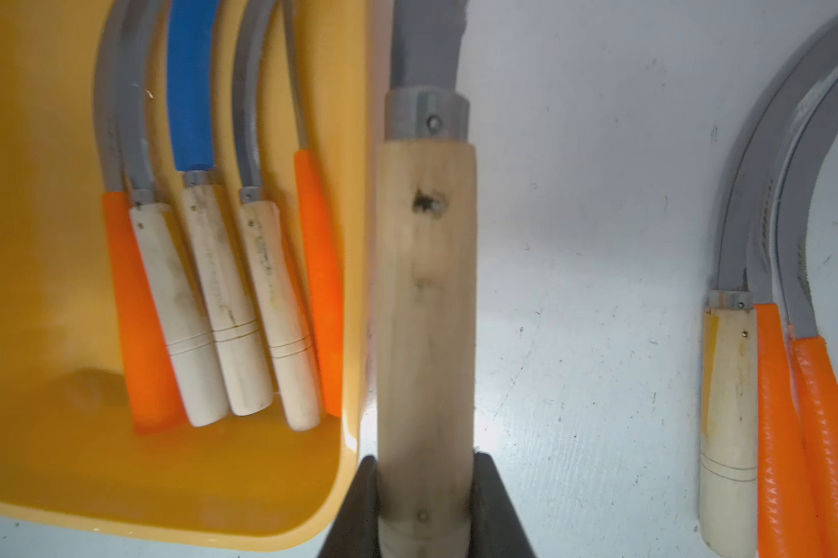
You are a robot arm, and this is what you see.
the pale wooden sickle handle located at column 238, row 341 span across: 2.1 cm
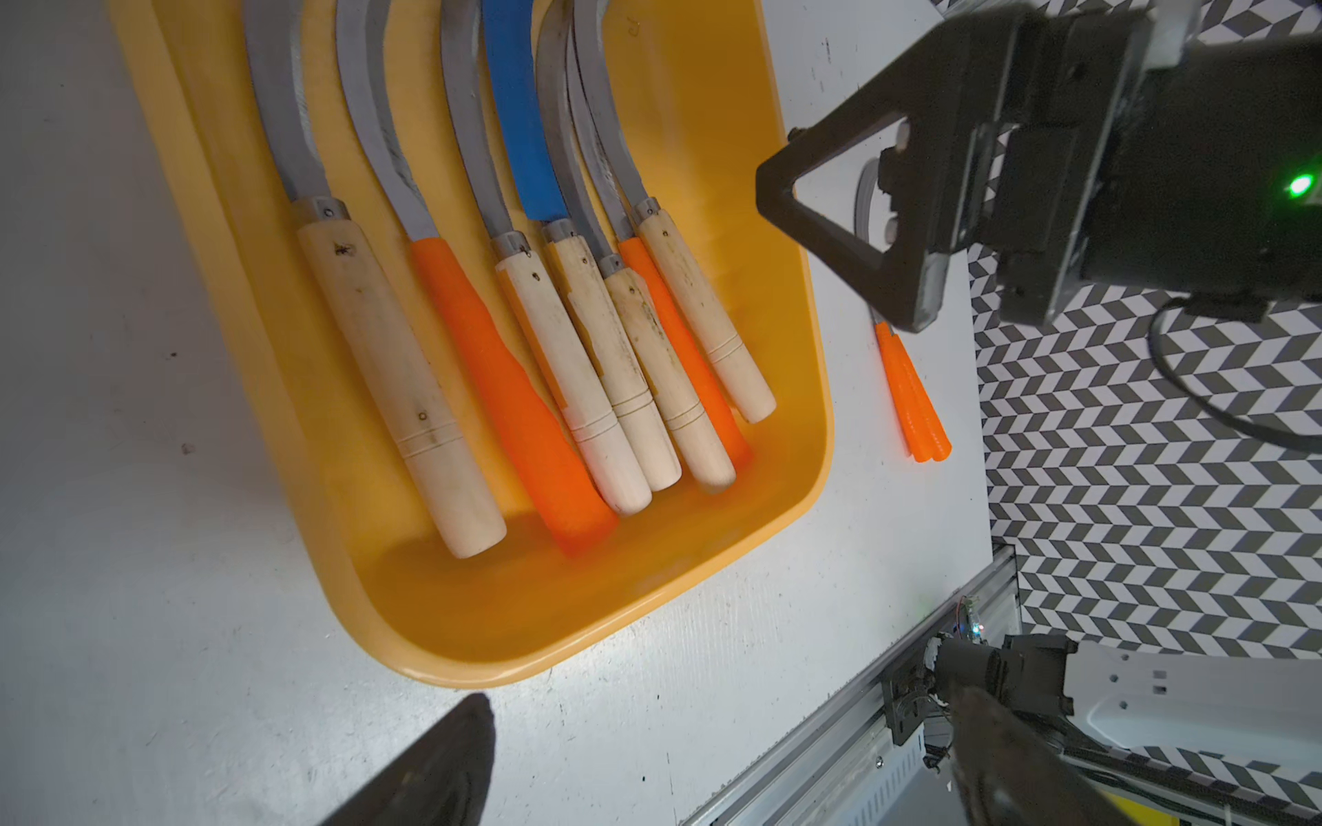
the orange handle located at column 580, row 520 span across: 2.3 cm
